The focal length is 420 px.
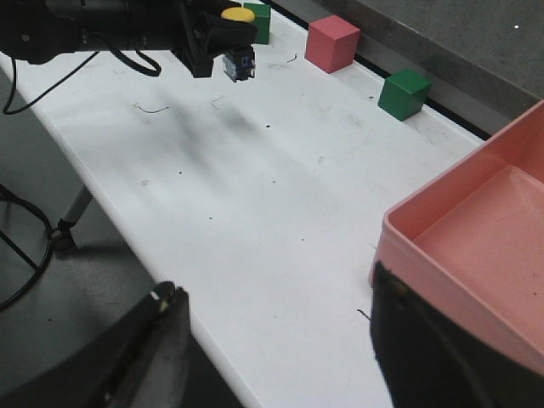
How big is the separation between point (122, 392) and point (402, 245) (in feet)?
1.04

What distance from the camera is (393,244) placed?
0.37 m

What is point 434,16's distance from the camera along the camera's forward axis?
642mm

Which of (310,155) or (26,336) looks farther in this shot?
(26,336)

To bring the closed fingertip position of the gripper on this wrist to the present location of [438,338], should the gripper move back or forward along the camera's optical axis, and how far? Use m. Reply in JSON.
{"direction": "back", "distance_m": 0.037}

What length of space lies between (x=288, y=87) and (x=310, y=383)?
44.5cm

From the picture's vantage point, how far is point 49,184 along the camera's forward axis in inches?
57.07

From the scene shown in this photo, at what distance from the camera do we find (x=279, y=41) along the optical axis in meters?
0.75

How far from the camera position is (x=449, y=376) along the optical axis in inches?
2.70

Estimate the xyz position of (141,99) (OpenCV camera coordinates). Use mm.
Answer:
(-186, -137, 611)

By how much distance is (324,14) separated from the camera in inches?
29.03

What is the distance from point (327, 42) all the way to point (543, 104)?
1.029 ft

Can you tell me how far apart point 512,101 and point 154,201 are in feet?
1.54

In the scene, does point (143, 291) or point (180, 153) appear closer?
point (180, 153)

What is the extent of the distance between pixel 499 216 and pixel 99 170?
1.603 ft

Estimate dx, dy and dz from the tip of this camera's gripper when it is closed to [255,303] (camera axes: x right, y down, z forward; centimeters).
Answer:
(-1.7, 7.8, 30.1)

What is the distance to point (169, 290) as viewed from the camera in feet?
0.34

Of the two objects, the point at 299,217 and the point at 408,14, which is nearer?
the point at 299,217

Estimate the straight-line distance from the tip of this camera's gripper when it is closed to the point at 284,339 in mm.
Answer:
299

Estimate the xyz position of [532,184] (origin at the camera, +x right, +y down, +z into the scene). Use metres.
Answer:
(0.341, -0.012, 0.547)

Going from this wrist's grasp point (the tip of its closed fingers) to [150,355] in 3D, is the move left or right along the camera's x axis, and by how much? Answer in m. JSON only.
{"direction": "left", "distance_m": 0.027}

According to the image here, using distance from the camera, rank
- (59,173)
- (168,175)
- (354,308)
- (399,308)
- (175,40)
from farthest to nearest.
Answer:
(59,173), (168,175), (175,40), (354,308), (399,308)

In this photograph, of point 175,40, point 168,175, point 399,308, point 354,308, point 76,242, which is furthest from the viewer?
point 76,242

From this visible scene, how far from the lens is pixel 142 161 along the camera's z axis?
532 millimetres

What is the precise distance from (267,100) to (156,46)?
21.4 centimetres

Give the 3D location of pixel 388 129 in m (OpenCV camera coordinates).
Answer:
(0.172, -0.094, 0.611)

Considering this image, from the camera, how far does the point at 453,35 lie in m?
0.61
